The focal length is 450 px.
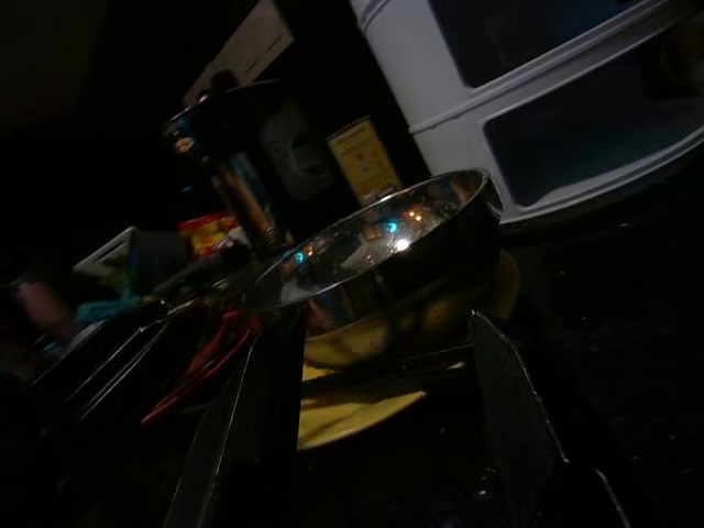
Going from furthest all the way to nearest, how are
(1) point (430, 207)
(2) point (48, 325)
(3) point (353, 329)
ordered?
(2) point (48, 325)
(1) point (430, 207)
(3) point (353, 329)

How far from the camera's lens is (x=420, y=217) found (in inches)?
12.25

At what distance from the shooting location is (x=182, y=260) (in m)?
0.894

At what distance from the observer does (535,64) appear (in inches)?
12.07

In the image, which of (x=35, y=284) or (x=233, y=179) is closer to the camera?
(x=233, y=179)

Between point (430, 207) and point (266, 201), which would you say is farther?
point (266, 201)

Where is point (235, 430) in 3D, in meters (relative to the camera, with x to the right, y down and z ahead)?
(-0.018, 0.027, 0.069)

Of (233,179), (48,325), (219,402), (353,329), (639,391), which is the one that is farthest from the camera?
(48,325)

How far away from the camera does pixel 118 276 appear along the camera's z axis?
100.9 cm

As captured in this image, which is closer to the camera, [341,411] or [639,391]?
[639,391]

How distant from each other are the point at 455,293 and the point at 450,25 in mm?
215

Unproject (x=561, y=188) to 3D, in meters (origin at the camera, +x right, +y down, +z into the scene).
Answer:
(0.166, -0.053, 0.349)

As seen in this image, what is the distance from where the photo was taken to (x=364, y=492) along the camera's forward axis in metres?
0.179

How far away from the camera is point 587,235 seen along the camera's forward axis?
0.970ft

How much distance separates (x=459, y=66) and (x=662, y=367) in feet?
0.806

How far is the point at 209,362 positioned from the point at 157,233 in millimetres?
578

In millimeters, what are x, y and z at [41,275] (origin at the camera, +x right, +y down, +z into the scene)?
(-699, 44, 1003)

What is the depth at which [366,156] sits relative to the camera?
2.030 feet

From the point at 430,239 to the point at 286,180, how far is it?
41.8 cm

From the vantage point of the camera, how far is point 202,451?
6.8cm

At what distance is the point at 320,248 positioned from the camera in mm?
338

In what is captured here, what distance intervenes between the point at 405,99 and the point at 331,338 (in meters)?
0.257

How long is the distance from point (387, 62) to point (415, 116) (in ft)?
0.169
